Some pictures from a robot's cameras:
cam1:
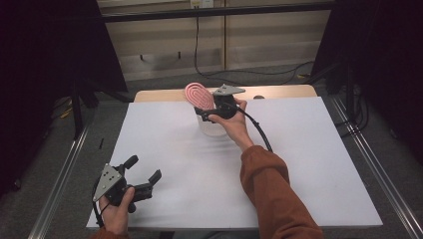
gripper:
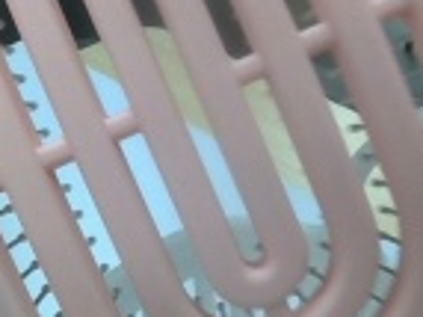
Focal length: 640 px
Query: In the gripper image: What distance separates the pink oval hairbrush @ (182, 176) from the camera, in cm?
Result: 7.3 cm
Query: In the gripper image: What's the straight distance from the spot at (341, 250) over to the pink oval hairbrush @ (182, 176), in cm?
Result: 2.0 cm
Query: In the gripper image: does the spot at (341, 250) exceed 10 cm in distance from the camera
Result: No
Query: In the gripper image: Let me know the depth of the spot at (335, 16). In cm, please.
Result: 7.0 cm
